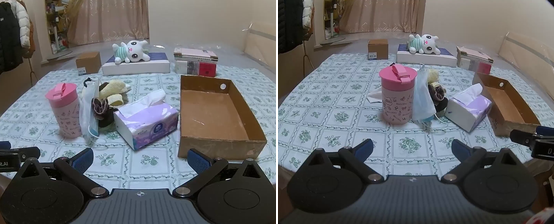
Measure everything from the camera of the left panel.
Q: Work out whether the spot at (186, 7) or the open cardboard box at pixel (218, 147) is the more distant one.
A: spot at (186, 7)
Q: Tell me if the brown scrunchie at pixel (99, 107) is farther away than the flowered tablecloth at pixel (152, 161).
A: yes
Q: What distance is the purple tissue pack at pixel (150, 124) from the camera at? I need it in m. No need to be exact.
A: 0.31
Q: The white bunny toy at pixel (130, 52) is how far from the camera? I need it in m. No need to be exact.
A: 0.69
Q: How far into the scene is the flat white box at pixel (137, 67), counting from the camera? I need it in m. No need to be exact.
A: 0.71
